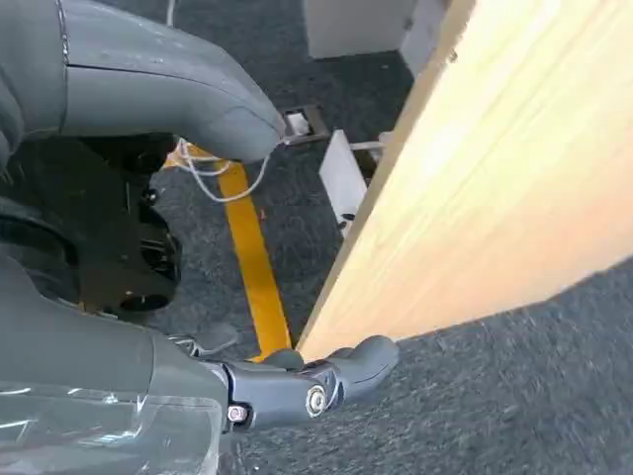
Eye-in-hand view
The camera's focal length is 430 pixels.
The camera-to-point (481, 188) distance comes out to 34.3 centimeters.
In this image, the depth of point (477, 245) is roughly 46.8 centimeters.
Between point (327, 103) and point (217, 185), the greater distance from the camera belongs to point (327, 103).
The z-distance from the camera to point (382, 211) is 32.2 centimeters.
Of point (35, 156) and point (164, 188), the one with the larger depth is point (164, 188).
